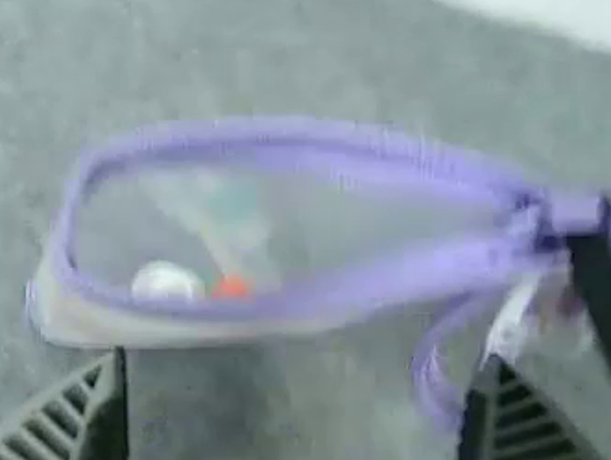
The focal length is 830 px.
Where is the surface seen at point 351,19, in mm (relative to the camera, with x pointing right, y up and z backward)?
(29, 133, -539)

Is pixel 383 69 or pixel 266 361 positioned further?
pixel 383 69

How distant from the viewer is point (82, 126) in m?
0.415

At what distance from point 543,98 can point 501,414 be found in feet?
1.624

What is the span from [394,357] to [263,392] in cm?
7.7

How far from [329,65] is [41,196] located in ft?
0.673

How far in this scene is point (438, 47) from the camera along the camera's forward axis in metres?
0.560

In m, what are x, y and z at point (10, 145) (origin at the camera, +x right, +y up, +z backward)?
(-0.143, 0.042, -0.392)

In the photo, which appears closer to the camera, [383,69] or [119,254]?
[119,254]

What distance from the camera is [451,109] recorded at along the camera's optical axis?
0.536 meters

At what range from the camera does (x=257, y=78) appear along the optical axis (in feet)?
1.579

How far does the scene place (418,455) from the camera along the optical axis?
0.407 metres

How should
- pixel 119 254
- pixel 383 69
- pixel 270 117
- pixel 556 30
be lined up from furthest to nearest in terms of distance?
1. pixel 556 30
2. pixel 383 69
3. pixel 270 117
4. pixel 119 254

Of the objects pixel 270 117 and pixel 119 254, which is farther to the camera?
pixel 270 117

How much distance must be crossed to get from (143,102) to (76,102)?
0.036 m

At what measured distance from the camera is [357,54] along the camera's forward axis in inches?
20.70

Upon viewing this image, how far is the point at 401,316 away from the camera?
44.3cm

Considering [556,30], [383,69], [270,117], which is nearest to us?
[270,117]

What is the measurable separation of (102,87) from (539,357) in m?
0.274

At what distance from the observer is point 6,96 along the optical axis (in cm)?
40.4

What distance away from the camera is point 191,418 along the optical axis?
0.366 metres

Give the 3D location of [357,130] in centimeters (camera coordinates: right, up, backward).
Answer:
(3.0, 5.8, -49.5)

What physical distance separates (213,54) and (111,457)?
1.282 ft
